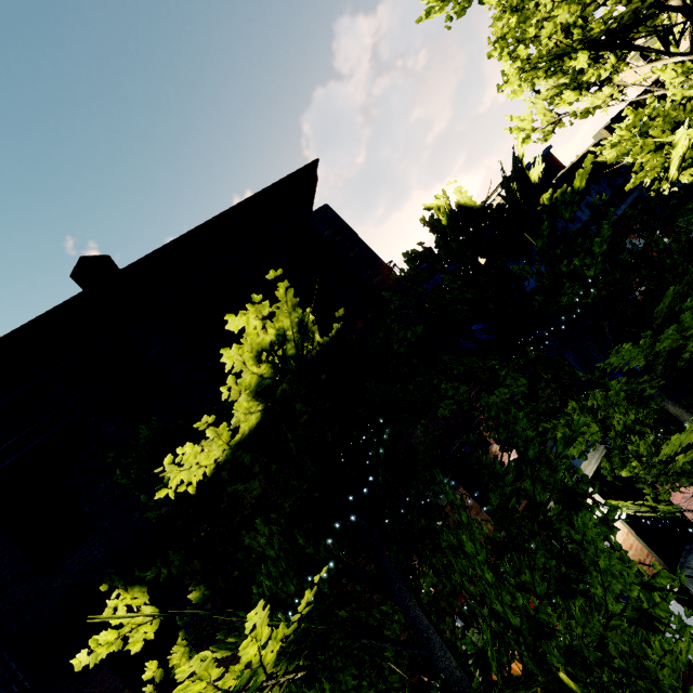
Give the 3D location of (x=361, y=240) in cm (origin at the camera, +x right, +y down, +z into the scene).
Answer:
(39, -281, 921)

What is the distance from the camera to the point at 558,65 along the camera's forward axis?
1002cm

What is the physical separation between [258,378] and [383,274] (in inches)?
244

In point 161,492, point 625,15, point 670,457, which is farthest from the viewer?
point 625,15

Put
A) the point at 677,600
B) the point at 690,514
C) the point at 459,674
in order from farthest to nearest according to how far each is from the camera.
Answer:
the point at 690,514 > the point at 677,600 > the point at 459,674

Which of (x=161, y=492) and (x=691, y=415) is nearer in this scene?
(x=161, y=492)

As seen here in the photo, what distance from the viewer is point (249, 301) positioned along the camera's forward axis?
321 inches

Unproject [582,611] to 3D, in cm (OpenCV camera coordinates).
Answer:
(232, 261, 341)

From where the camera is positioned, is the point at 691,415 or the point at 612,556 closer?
the point at 612,556

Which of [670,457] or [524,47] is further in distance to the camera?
[524,47]

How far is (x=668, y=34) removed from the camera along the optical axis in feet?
99.2

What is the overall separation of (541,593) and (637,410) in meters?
6.08

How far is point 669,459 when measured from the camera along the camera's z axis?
285 inches

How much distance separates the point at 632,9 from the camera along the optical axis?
8.33 meters

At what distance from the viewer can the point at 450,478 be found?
796 cm

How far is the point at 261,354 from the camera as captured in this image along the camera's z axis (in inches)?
140

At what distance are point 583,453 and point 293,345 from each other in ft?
14.6

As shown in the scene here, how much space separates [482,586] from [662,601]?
1.51m

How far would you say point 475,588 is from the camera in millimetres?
3781

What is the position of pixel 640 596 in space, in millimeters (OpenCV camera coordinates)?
(2395, 2033, 2822)

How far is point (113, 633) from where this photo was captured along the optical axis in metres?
3.28

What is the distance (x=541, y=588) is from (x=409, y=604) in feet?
6.06

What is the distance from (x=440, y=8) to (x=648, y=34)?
626cm
